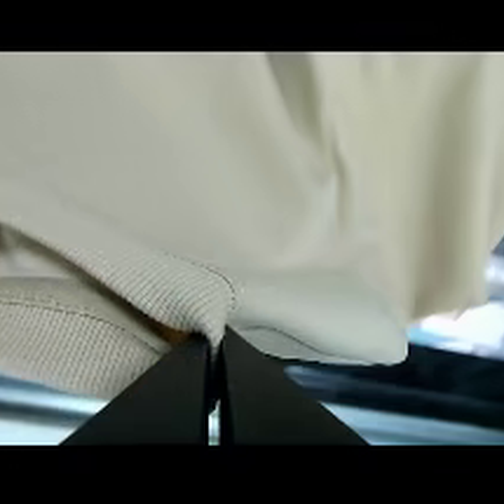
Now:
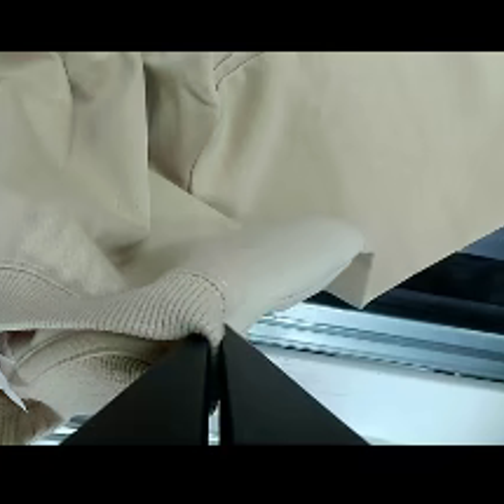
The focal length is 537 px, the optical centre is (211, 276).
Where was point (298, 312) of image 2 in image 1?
hidden
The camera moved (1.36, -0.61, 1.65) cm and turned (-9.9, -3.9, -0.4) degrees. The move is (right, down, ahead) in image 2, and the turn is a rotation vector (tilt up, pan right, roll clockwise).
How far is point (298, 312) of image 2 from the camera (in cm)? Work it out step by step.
Match in image 1: hidden, so can't triangulate
Estimated depth ≈ 41.2 cm
